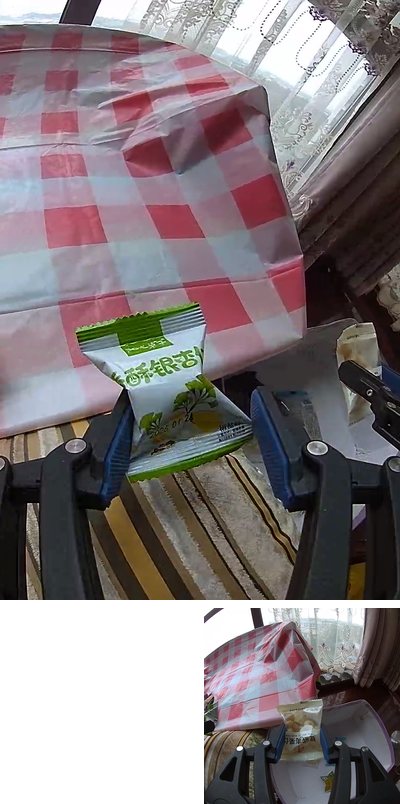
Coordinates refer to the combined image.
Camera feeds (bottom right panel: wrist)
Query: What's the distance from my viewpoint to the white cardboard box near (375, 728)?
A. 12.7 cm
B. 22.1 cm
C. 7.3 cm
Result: B.
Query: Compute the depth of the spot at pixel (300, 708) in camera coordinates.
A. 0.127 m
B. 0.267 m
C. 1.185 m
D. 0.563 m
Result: A.
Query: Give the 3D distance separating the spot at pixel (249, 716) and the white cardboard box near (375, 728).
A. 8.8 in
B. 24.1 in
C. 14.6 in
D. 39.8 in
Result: C.
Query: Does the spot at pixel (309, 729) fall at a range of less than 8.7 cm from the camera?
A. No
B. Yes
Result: A.
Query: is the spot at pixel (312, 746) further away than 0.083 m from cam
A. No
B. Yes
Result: B.
